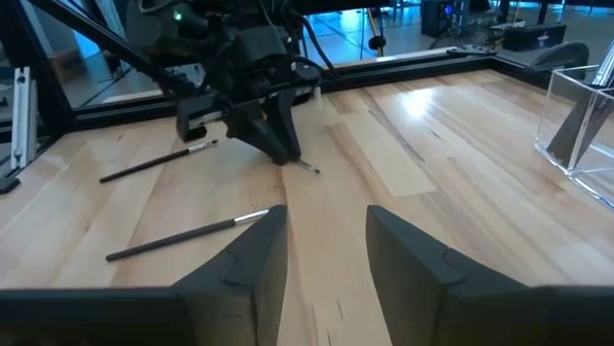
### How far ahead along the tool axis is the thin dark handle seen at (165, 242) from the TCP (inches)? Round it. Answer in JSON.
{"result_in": 5}

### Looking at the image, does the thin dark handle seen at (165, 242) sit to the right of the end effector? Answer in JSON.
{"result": false}

